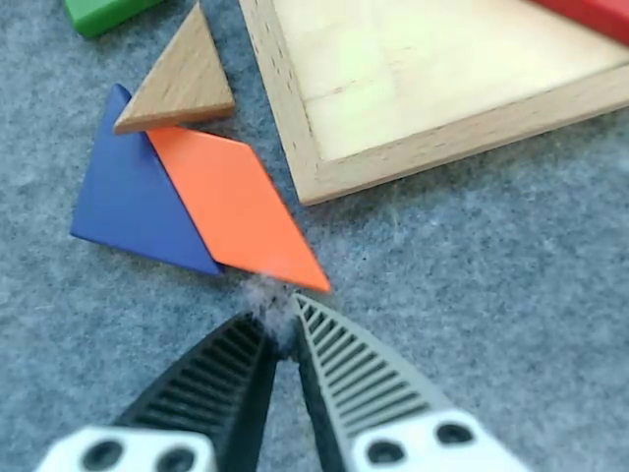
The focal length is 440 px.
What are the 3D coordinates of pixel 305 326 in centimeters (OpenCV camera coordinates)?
(-0.2, 2.2, 10.7)

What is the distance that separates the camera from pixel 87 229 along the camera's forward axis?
0.129 meters

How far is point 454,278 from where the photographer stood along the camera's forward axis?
13.0cm

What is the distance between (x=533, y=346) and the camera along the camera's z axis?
127 millimetres

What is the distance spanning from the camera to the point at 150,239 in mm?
128

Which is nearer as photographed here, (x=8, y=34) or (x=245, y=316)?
(x=245, y=316)

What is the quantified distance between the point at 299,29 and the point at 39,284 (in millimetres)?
113

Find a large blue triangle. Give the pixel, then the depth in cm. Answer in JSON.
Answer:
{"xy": [129, 206], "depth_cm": 12.9}

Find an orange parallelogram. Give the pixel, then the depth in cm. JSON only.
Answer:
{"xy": [237, 210], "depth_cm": 12.7}

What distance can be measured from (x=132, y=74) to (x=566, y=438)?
16.9 cm

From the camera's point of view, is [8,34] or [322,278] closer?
[322,278]

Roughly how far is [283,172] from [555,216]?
0.080 m

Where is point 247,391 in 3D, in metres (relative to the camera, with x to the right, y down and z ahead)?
(-0.014, 0.032, 0.092)

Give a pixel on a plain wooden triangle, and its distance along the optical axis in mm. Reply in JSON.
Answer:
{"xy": [182, 83], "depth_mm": 126}

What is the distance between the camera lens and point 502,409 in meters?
0.127

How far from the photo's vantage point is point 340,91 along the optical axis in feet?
0.436

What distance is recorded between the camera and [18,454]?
139mm

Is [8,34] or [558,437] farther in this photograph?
[8,34]

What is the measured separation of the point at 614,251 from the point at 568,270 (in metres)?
0.014

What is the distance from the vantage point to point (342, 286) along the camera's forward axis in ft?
0.434
